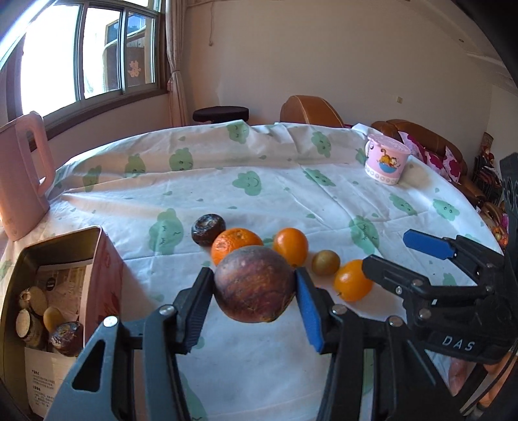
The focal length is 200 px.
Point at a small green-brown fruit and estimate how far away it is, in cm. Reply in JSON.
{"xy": [326, 262], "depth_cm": 16.8}
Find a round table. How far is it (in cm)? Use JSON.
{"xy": [259, 181], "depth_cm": 30.9}
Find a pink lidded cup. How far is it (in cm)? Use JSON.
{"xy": [387, 164], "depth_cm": 31.7}
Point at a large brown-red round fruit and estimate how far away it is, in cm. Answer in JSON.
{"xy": [254, 283], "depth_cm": 9.6}
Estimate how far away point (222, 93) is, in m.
2.043
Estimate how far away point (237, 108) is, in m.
1.934
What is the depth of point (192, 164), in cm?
33.5
